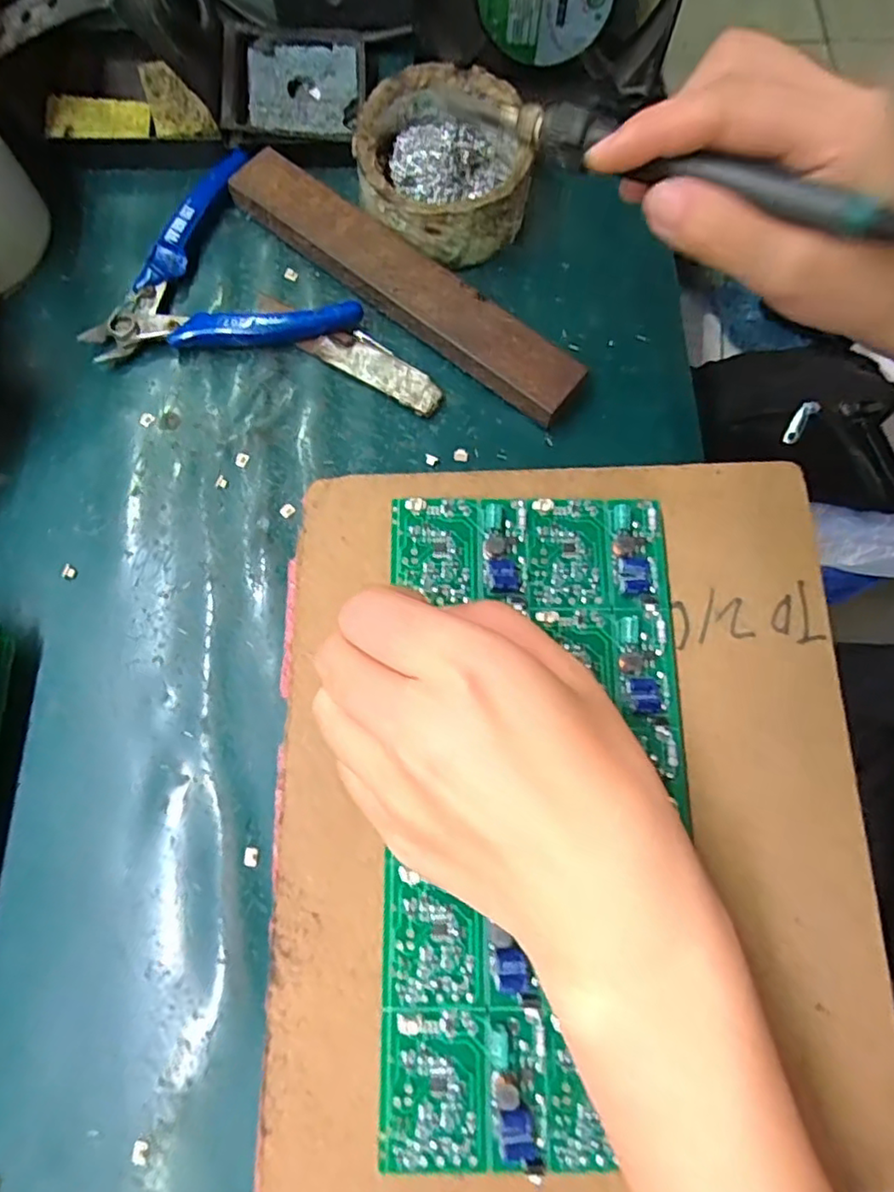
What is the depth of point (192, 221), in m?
0.295
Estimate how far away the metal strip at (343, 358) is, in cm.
30.0
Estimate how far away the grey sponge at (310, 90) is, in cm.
32.3
